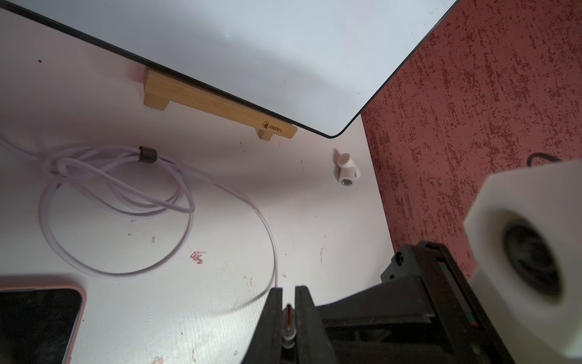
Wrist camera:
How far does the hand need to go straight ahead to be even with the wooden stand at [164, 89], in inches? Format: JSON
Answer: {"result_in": 5.8}
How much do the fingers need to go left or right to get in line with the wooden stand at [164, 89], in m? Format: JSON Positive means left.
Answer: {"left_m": 0.118}
